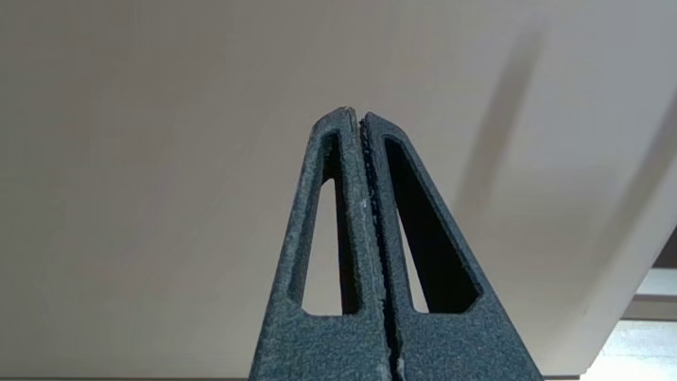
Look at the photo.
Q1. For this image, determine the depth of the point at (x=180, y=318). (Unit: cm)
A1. 75.8

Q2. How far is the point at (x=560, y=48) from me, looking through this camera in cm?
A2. 52.9

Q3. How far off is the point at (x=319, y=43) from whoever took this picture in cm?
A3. 50.8

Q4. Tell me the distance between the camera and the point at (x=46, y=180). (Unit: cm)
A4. 59.1

